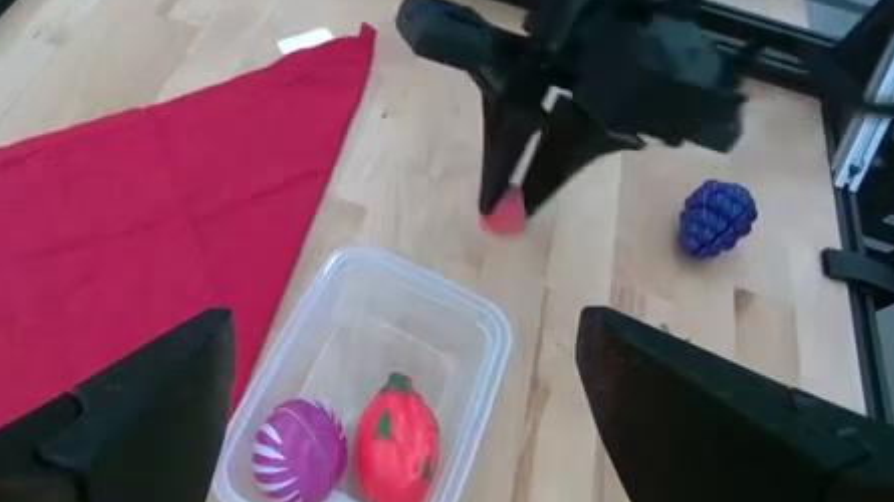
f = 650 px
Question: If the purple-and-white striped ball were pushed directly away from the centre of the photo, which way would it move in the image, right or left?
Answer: left

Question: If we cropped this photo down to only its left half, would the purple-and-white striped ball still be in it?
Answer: yes

